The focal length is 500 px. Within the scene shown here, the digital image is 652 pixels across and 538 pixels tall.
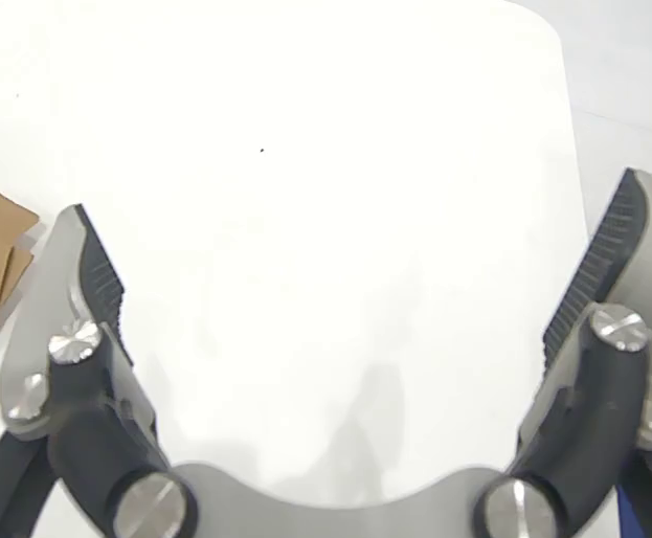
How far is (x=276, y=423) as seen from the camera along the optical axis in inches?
10.38

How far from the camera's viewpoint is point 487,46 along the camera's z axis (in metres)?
0.422

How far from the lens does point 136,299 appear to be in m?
0.279

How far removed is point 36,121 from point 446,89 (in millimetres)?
304

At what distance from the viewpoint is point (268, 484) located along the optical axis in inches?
9.89

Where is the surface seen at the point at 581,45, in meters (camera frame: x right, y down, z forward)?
(0.863, -0.737, 1.561)

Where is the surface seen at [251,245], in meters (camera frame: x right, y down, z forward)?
(-0.041, -0.015, 0.304)

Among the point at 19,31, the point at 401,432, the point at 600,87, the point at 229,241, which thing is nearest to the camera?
the point at 401,432

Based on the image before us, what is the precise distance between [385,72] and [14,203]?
281 millimetres

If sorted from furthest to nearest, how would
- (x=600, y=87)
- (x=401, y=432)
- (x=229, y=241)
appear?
(x=600, y=87)
(x=229, y=241)
(x=401, y=432)

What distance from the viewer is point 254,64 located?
0.372 meters

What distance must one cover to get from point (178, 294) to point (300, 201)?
0.096 metres

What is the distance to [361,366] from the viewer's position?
0.282 metres

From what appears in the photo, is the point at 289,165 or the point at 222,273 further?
the point at 289,165

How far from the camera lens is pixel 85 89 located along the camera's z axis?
0.337 m

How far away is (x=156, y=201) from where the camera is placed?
1.006 feet

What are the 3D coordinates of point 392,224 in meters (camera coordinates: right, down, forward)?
(0.046, -0.030, 0.325)

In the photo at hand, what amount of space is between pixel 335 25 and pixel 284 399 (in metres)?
0.307

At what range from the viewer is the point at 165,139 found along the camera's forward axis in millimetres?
328

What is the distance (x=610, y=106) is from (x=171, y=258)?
5.157 feet

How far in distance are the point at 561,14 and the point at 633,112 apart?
46.9 cm

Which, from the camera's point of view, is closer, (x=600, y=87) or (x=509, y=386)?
(x=509, y=386)

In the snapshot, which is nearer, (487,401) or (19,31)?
(487,401)
